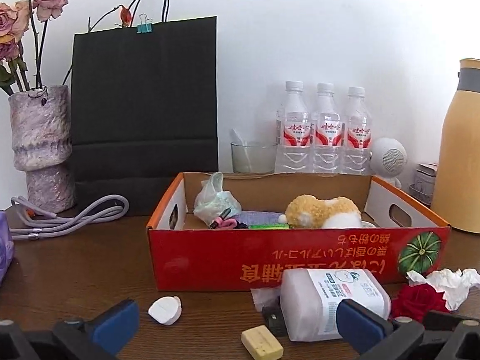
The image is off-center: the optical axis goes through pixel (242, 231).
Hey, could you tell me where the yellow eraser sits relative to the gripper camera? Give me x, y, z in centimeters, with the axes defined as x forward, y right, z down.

(22.5, 1.8, 9.1)

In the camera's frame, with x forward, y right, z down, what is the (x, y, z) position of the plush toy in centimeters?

(39.4, 11.1, -2.1)

